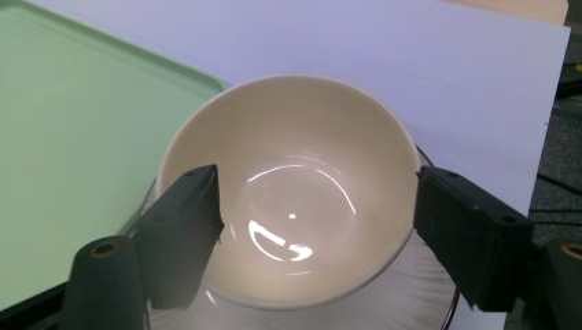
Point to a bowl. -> (295, 138)
